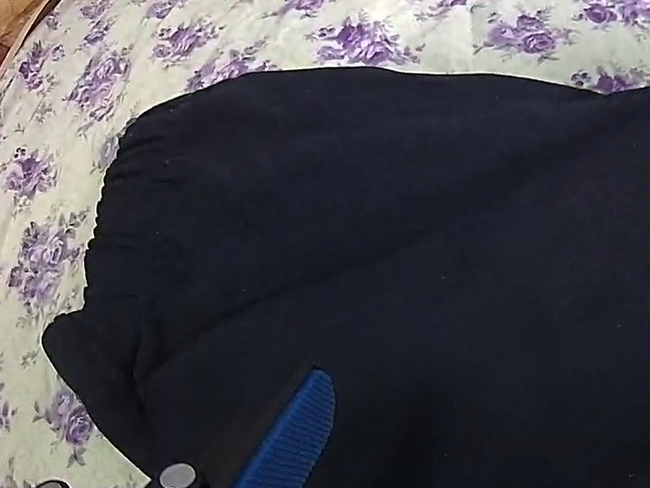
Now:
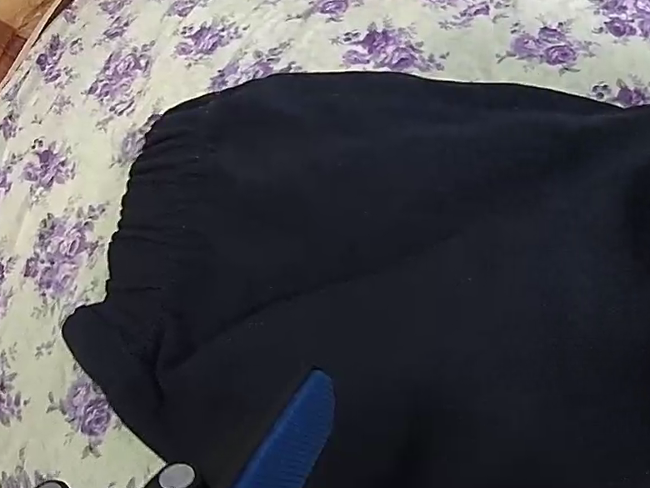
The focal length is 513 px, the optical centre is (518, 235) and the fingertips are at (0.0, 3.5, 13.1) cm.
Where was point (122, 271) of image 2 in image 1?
[99, 279]
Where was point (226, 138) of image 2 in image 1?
[199, 140]
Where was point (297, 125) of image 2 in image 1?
[271, 124]
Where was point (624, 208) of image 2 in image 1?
[610, 201]
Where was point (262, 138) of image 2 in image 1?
[235, 139]
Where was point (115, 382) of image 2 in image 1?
[94, 391]
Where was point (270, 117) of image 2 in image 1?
[244, 116]
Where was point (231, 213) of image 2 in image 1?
[204, 217]
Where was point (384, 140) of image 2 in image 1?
[356, 137]
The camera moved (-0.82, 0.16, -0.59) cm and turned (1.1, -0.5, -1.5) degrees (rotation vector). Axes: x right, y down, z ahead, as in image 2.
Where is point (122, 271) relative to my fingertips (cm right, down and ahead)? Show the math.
Match in image 1: (99, 279)
Lens distortion: too large to triangulate
Estimated depth ~ 16.8 cm
Right of the camera ~ -16.7 cm
Down from the camera ~ 1.5 cm
From the fingertips = (right, down, depth) - fingertips = (-16.7, 1.5, 16.8) - (0.0, 3.5, 13.1) = (-16.7, -2.0, 3.7) cm
Between the fingers? no
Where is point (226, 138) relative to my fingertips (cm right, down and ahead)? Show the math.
Match in image 1: (199, 140)
Lens distortion: too large to triangulate
Estimated depth ~ 19.1 cm
Right of the camera ~ -12.5 cm
Down from the camera ~ -4.1 cm
From the fingertips = (right, down, depth) - fingertips = (-12.5, -4.1, 19.1) - (0.0, 3.5, 13.1) = (-12.5, -7.6, 6.0) cm
Between the fingers? no
